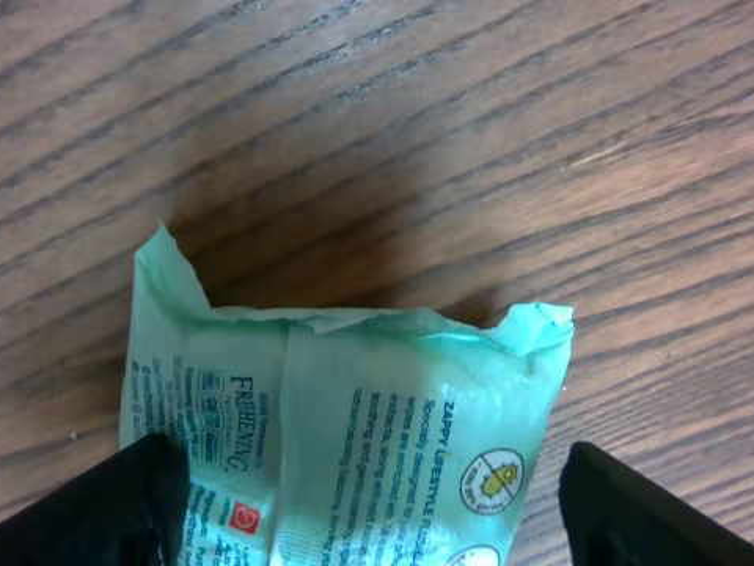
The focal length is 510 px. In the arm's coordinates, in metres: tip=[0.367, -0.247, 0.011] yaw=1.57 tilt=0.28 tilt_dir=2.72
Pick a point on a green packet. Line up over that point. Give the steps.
Green packet: at (354, 417)
Going straight down, the gripper lands at: (362, 464)
Gap right in the picture ≈ -0.002 m
Gap up in the picture ≈ 0.013 m
Picture right, in the arm's axes = (cos(yaw), sin(yaw)) = (cos(1.57), sin(1.57)) = (0.001, 1.000)
Picture up, in the arm's axes = (-sin(yaw), cos(yaw)) = (-1.000, 0.001)
Move = gap right × picture right + gap up × picture up = -0.002 × (0.001, 1.000) + 0.013 × (-1.000, 0.001) = (-0.013, -0.002) m
New position = tip + move = (0.367, -0.247) + (-0.013, -0.002) = (0.354, -0.249) m
Distance to move = √((-0.013)² + (-0.002)²) = 0.013 m
Lined up before the move (within 0.02 m)? 0.013 < 0.02, so yes
